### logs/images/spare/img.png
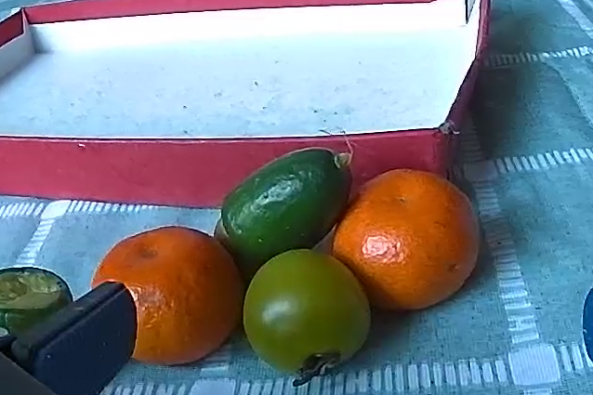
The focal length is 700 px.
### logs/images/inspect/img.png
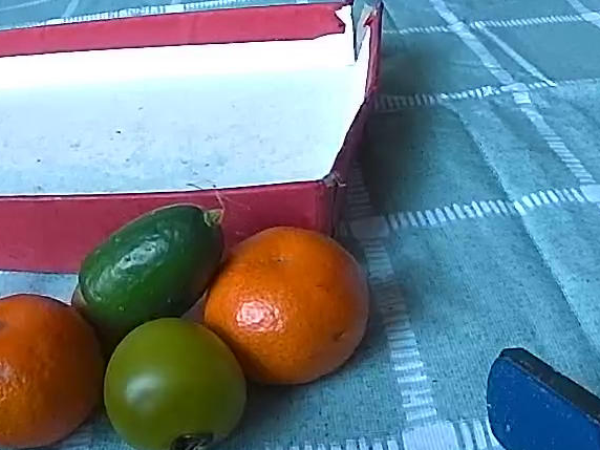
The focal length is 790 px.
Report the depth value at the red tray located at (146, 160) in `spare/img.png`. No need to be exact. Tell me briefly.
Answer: The distance from the camera to the red tray located at (146, 160) in `spare/img.png` is 27 cm.
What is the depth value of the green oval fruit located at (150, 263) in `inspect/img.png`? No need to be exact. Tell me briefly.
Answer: The green oval fruit located at (150, 263) in `inspect/img.png` lies at roughly 20 cm from the camera.
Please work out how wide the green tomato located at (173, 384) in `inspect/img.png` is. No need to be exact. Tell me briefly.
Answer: For the green tomato located at (173, 384) in `inspect/img.png`, the width is 4 cm.
